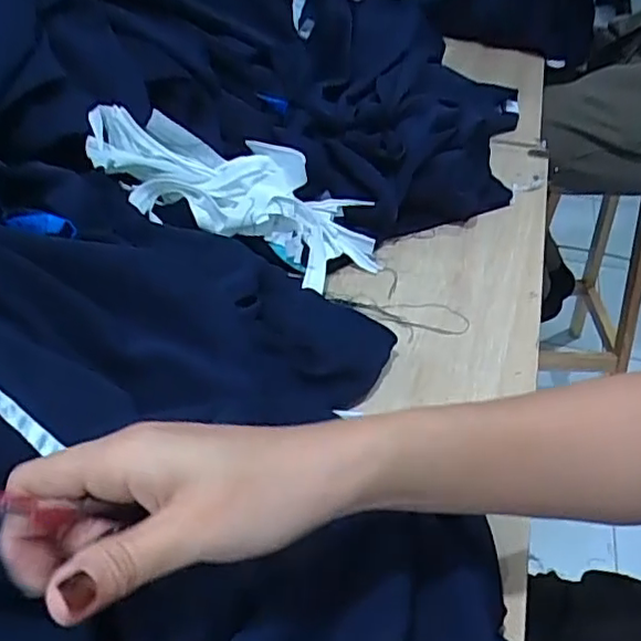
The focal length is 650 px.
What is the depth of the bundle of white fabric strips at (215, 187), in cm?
61.0
